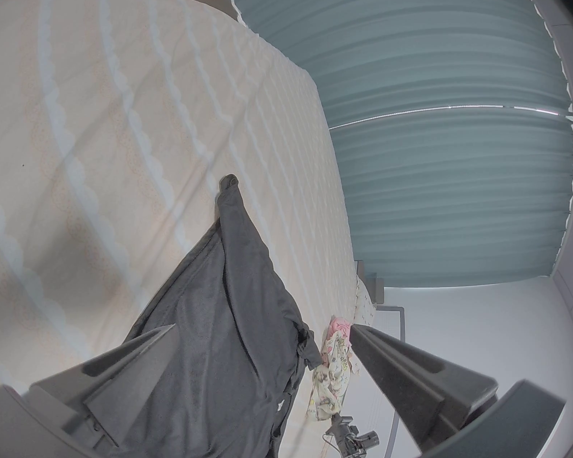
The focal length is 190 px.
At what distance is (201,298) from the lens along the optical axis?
0.20 metres

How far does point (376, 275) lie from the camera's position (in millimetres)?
1989

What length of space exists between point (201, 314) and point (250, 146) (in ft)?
0.94

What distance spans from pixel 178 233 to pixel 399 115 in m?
1.60

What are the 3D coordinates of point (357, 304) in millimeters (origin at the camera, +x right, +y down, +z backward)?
(582, 599, -1409)

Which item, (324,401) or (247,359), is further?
(324,401)

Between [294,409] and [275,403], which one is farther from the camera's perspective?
[294,409]

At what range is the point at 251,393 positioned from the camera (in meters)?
0.26

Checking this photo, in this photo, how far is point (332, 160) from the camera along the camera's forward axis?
104.9 centimetres

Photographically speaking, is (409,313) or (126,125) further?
(409,313)

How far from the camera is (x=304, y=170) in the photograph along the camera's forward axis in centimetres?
58.0

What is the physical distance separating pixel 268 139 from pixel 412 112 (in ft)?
4.49

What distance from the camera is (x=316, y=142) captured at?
765 mm

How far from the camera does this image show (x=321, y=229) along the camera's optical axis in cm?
68.4

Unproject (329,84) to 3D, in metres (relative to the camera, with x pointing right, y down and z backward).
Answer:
(0.348, -1.089, -1.216)

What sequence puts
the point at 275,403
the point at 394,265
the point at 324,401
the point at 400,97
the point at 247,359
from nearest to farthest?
the point at 247,359 → the point at 275,403 → the point at 324,401 → the point at 400,97 → the point at 394,265

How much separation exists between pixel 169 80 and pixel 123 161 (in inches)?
5.35

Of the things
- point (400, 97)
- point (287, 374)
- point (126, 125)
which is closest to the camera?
point (126, 125)

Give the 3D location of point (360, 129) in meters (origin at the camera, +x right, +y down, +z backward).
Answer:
(0.583, -0.758, -1.318)

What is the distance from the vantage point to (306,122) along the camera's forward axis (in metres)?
0.69

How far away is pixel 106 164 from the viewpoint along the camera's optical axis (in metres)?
0.12

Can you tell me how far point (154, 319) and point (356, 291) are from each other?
1.58 m

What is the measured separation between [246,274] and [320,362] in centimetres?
43.4
